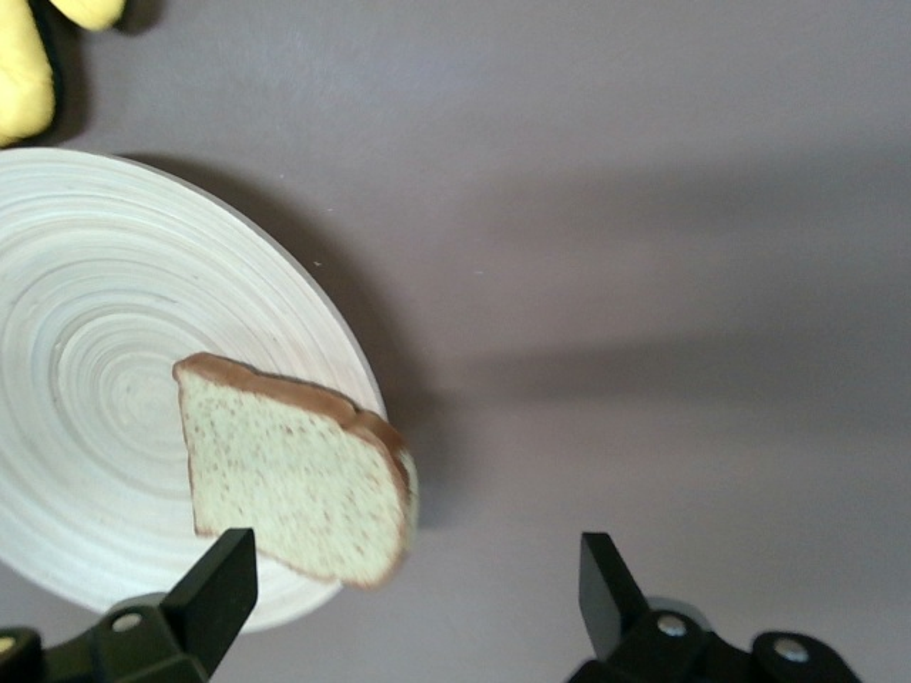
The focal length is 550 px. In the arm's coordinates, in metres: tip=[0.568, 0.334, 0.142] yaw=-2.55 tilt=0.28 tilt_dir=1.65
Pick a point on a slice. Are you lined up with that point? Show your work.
Slice: at (296, 488)
Spot straight below the gripper: (473, 360)
Error right in the picture ~ -0.089 m
Error up in the picture ~ -0.058 m
Picture right, in the arm's axes = (cos(yaw), sin(yaw)) = (cos(-2.55), sin(-2.55)) = (-0.830, -0.558)
Picture up, in the arm's axes = (-sin(yaw), cos(yaw)) = (0.558, -0.830)
Move = error right * picture right + error up * picture up = -0.089 * (-0.830, -0.558) + (-0.058) * (0.558, -0.830) = (0.042, 0.098) m
New position = tip + move = (0.568, 0.334) + (0.042, 0.098) = (0.610, 0.432) m
Length of the move = sqrt(0.042**2 + 0.098**2) = 0.107 m
Lined up (within 0.02 m)? 0.107 >= 0.02, so no
